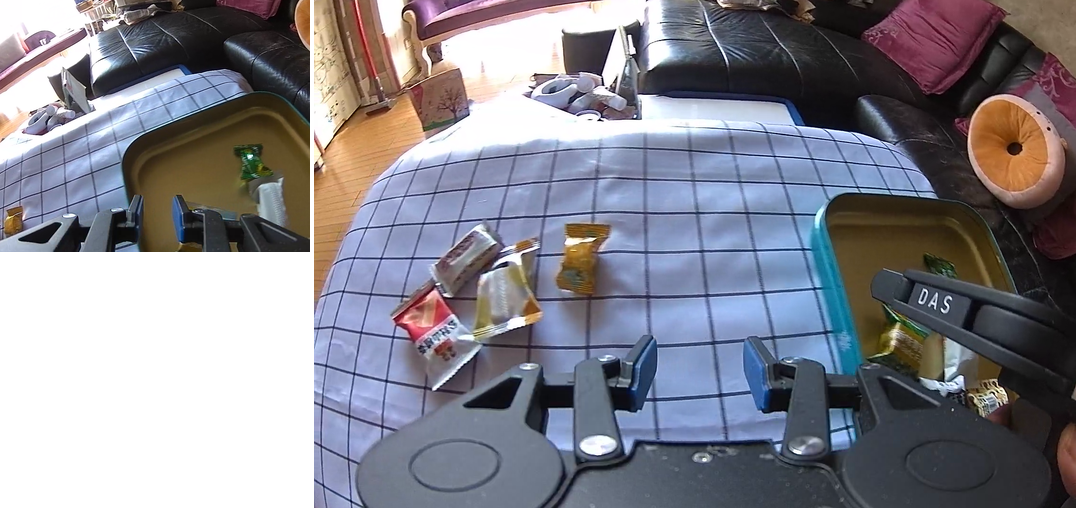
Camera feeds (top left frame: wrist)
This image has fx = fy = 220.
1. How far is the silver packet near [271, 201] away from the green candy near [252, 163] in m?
0.045 metres
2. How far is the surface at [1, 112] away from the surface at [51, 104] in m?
2.207 metres
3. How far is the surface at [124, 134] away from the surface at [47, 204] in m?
0.141 metres
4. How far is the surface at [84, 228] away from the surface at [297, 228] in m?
0.186 metres
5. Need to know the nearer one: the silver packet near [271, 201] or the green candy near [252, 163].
The silver packet
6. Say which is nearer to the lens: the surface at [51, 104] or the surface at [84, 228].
The surface at [84, 228]
